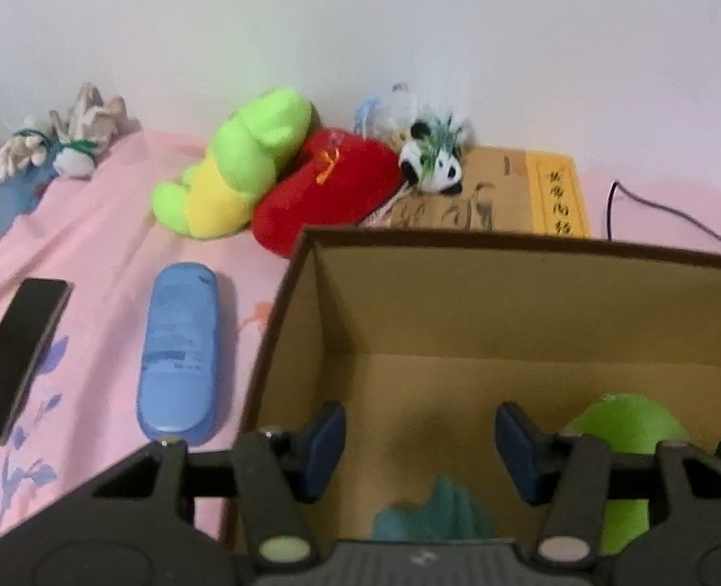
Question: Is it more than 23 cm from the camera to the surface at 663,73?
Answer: yep

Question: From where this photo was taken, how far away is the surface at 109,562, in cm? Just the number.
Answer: 5.4

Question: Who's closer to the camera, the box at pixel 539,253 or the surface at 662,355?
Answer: box at pixel 539,253

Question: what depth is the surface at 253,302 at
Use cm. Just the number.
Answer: 38.8

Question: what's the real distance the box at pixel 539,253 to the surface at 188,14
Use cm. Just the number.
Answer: 46.1

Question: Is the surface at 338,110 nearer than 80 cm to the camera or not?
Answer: yep

